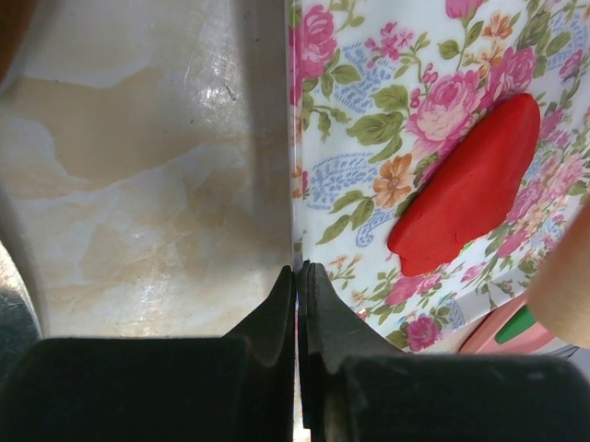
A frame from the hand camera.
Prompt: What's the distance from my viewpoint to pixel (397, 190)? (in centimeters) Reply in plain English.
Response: Pixel (397, 190) appears at a camera distance of 16.0 cm.

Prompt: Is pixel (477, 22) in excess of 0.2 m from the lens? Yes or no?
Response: No.

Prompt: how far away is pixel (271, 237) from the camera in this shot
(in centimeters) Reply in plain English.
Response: Pixel (271, 237) is at a depth of 14.6 cm.

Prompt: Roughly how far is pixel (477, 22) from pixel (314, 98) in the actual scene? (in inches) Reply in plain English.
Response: The distance from pixel (477, 22) to pixel (314, 98) is 2.4 in.

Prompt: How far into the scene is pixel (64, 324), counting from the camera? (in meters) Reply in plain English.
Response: The camera sees pixel (64, 324) at a depth of 0.125 m.

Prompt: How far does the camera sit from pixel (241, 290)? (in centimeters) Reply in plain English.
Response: From the lens, pixel (241, 290) is about 15.7 cm away.

